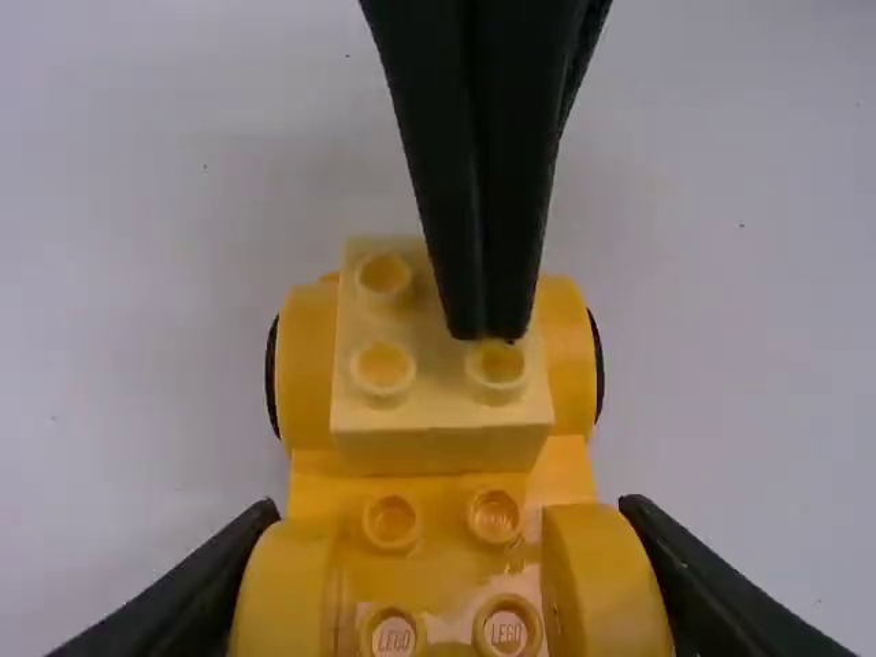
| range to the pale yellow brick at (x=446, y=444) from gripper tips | 2cm |
